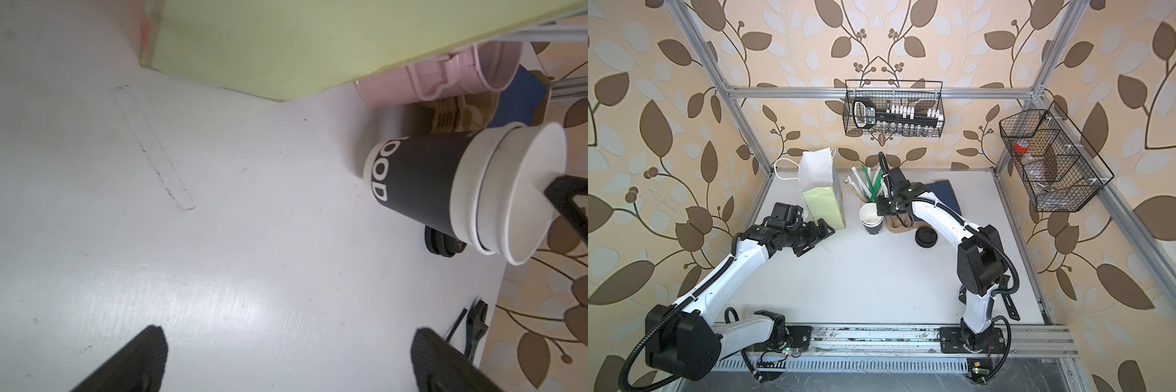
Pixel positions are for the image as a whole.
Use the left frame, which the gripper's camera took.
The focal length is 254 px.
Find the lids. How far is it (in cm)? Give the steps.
Pixel: (438, 243)
Endpoints: (424, 237), (459, 252)
Size in pixels = √((459 − 424)² + (252 − 237)²) = 38 px
Actual size ≈ 6.0 cm
Distance = focal length × actual size ÷ size in pixels = 254 × 6.0 ÷ 38 = 40.1 cm
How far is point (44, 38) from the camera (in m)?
0.144
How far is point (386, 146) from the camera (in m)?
0.251
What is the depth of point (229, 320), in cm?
23.3
